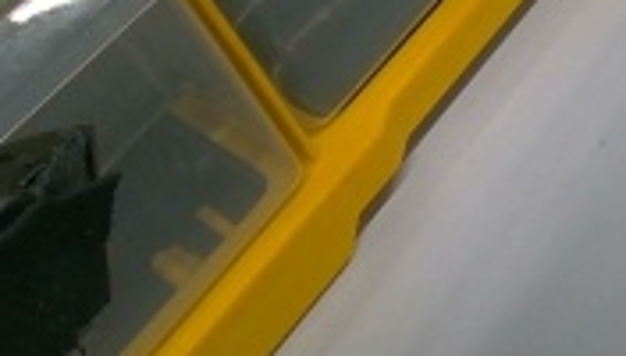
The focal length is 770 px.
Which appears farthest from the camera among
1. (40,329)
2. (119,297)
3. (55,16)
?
(119,297)

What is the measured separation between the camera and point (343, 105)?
7.99 inches

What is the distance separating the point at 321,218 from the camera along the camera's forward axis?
19.4 centimetres

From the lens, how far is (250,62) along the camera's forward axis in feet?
0.577

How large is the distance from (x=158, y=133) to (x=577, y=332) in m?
0.100

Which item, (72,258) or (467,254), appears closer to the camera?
(72,258)

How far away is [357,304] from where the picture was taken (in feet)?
0.648

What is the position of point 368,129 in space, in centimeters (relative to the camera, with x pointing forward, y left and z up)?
(19.9, -1.5, 1.3)

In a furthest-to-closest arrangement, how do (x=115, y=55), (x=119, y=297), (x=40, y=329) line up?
(x=119, y=297) > (x=115, y=55) > (x=40, y=329)

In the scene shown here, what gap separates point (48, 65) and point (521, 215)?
0.115 meters

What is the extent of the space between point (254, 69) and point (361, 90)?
0.040 meters

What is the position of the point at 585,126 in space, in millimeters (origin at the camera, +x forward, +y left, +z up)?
(197, -72, 13)

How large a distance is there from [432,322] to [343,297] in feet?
0.086

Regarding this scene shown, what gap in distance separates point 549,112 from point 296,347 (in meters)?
0.091

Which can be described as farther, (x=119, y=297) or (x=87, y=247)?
(x=119, y=297)

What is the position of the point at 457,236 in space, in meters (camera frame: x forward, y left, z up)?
(0.195, -0.037, -0.015)

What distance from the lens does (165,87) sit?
16.4 cm

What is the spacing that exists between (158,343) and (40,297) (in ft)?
0.349

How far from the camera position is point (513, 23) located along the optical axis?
0.232m

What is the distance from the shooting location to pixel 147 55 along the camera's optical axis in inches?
6.22

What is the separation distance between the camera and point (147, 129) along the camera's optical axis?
0.165 meters

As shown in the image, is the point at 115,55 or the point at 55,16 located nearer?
the point at 55,16

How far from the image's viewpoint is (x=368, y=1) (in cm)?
19.8
